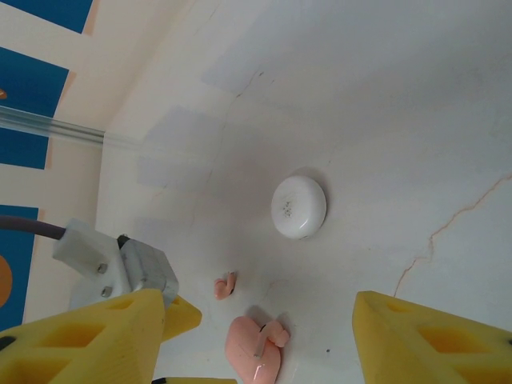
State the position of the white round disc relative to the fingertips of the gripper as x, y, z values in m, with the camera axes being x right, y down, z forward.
(0.031, -0.023, 0.137)

